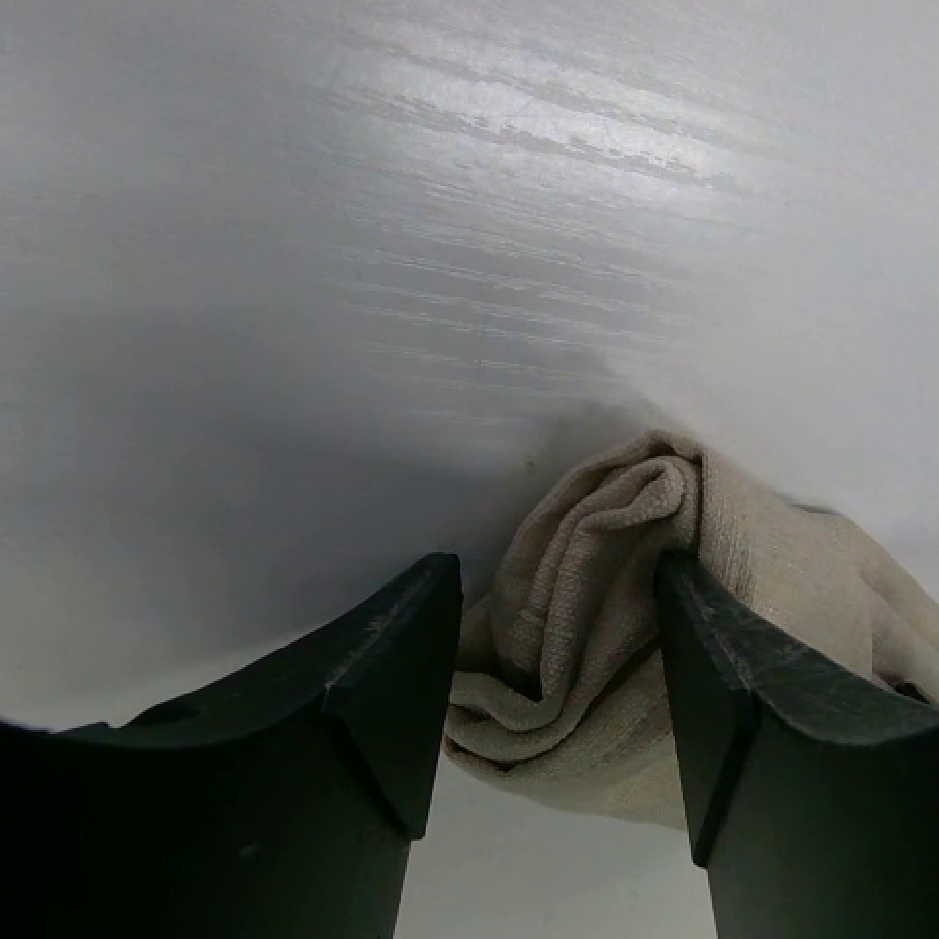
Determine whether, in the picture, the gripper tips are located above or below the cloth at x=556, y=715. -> above
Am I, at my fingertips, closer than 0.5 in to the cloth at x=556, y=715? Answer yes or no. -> no
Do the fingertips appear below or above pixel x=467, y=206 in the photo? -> below
